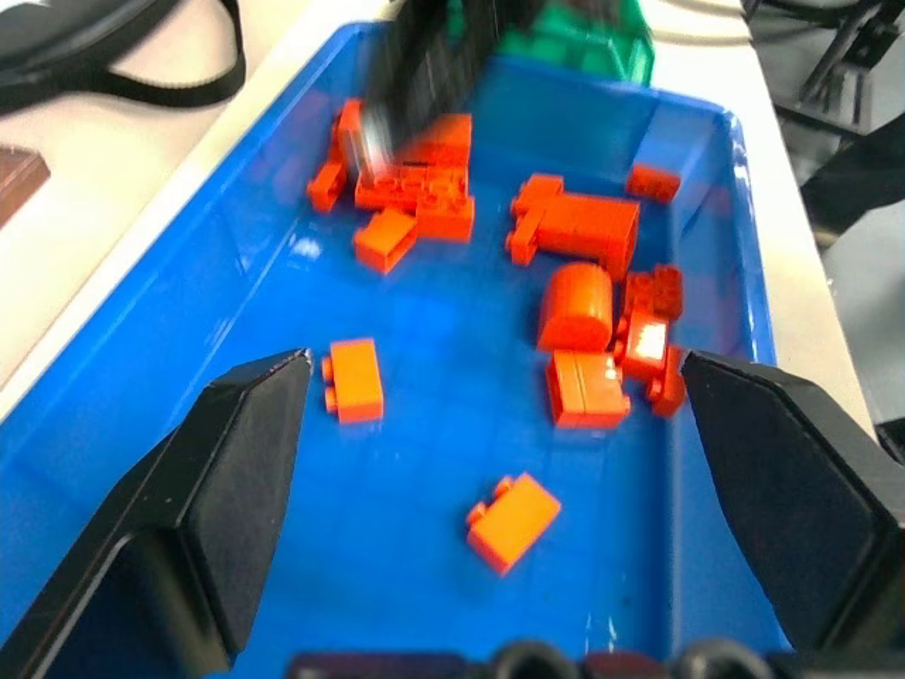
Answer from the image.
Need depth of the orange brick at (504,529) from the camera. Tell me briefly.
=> It's roughly 192 millimeters from the lens.
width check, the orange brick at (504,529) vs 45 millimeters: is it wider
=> nope
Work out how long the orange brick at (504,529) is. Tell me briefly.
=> 32 millimeters end to end.
